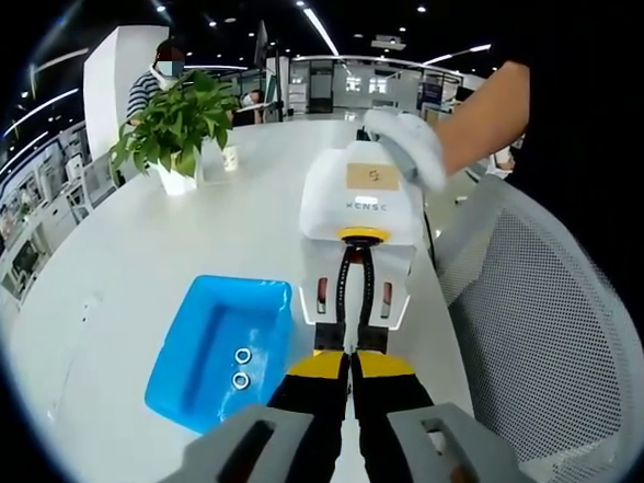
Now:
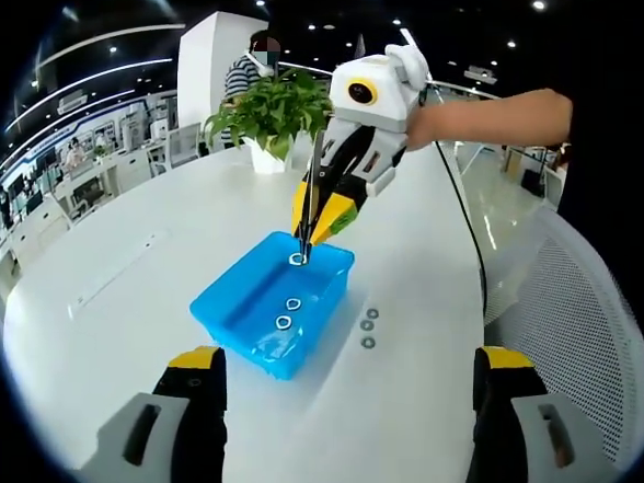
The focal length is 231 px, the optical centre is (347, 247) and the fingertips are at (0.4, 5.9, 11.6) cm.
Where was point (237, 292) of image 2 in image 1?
[182, 364]
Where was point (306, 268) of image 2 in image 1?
[243, 307]
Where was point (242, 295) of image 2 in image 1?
[188, 363]
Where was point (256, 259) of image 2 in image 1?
[189, 315]
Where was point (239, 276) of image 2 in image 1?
[176, 344]
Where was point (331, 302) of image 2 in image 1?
[280, 346]
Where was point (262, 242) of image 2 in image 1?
[189, 293]
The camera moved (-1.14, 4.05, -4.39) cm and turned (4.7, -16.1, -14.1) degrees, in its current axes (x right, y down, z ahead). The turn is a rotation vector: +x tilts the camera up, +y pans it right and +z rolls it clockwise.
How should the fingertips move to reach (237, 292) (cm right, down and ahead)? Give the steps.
Same point in image 1: (182, 364)
Lens distortion: too large to triangulate
Estimated depth ≈ 25.3 cm
Right of the camera ≈ -13.3 cm
Down from the camera ≈ 5.5 cm
From the fingertips = (right, down, depth) - fingertips = (-13.3, 5.5, 25.3) - (0.4, 5.9, 11.6) = (-13.7, -0.4, 13.7) cm
Would the fingertips close on that exact spot? no
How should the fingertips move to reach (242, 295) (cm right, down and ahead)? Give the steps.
Same point in image 1: (188, 363)
Lens distortion: too large to triangulate
Estimated depth ≈ 26.2 cm
Right of the camera ≈ -13.0 cm
Down from the camera ≈ 6.0 cm
From the fingertips = (right, down, depth) - fingertips = (-13.0, 6.0, 26.2) - (0.4, 5.9, 11.6) = (-13.4, 0.1, 14.6) cm
Would the fingertips close on that exact spot? no
